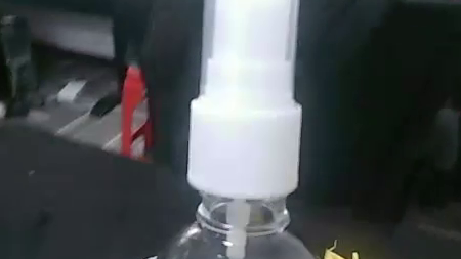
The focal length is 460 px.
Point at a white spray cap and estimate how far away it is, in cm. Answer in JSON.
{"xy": [245, 116], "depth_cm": 9.2}
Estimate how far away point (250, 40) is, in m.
0.089
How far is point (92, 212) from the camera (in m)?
0.409
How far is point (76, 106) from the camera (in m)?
1.787
